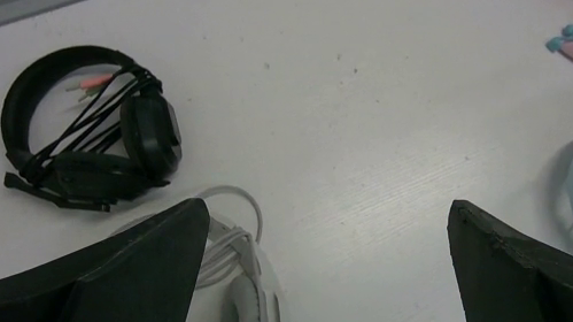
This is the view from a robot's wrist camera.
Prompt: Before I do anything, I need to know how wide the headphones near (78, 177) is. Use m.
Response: 0.176 m.

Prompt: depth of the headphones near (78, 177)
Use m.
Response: 0.413 m.

